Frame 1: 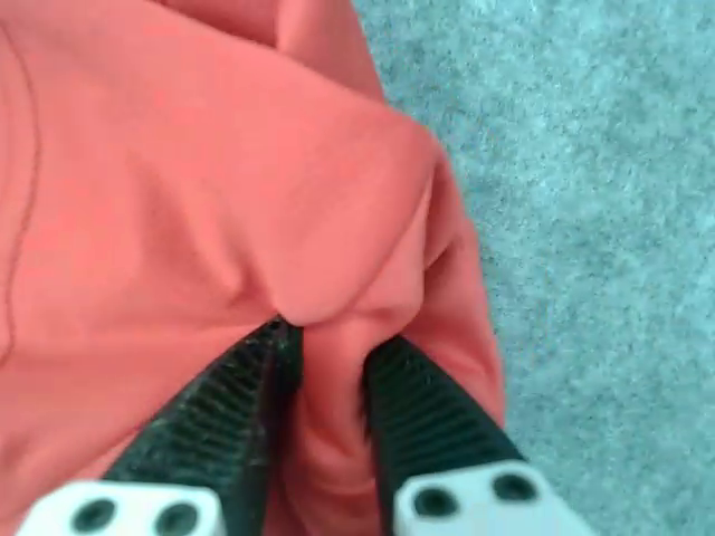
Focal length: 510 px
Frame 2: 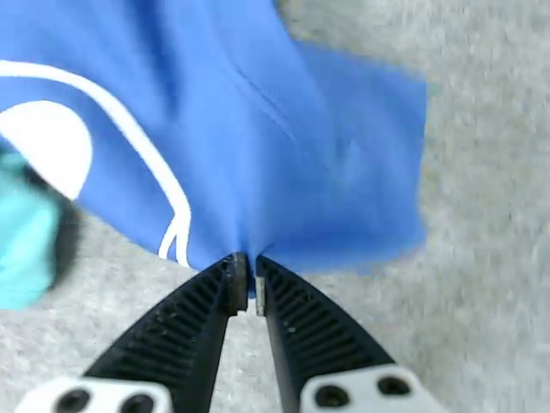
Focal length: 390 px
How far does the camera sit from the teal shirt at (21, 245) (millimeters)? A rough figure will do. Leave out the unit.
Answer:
219
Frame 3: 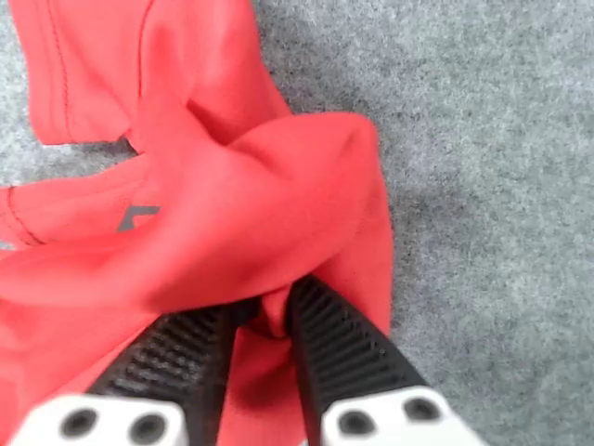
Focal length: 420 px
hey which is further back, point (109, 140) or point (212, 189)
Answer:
point (109, 140)
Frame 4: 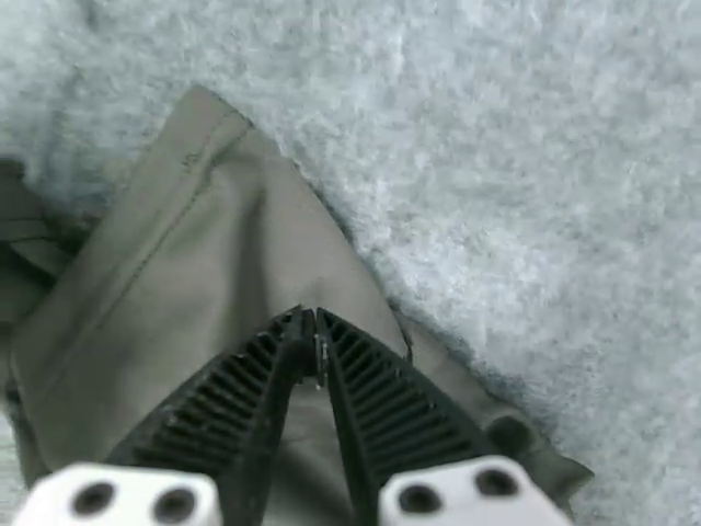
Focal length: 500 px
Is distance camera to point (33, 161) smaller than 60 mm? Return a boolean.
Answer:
False
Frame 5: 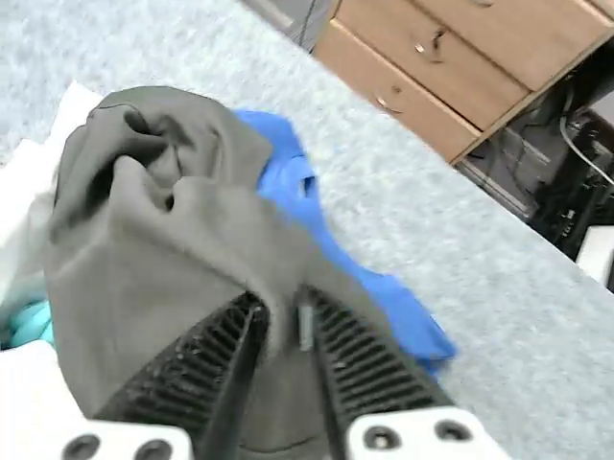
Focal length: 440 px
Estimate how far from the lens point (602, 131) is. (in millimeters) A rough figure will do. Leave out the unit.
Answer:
1060
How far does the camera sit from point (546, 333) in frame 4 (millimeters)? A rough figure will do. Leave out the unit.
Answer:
168
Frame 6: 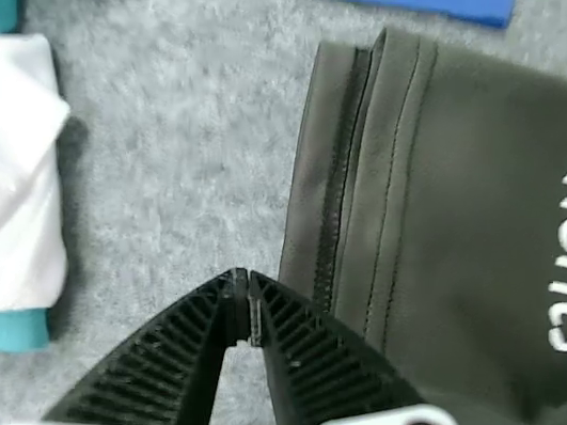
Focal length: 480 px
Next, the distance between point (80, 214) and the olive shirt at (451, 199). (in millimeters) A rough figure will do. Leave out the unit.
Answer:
128
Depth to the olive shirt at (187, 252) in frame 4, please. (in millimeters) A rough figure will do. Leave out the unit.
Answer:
148
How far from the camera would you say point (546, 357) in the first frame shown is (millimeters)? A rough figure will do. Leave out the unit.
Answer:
142
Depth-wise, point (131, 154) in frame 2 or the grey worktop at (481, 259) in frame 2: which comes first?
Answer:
point (131, 154) in frame 2
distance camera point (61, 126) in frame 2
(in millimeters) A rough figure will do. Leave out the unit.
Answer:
190
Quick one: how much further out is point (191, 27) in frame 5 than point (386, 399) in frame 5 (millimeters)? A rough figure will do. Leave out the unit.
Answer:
303
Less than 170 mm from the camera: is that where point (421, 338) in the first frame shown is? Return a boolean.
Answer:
True
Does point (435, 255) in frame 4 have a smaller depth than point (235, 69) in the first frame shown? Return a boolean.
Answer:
False
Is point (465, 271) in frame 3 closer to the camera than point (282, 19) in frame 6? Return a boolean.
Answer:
True
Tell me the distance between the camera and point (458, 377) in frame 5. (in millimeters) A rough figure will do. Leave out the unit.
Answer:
321
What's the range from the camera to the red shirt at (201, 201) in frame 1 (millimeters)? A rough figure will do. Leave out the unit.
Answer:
128
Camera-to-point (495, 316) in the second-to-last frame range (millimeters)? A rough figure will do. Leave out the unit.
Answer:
343
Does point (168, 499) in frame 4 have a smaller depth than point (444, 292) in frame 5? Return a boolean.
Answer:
True
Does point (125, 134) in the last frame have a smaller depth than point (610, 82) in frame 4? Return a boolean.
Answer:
False
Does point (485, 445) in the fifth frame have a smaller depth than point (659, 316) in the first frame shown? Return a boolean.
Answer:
True
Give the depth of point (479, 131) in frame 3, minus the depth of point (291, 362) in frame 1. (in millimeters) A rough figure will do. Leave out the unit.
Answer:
32
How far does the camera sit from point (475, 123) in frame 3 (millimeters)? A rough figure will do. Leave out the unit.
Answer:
151
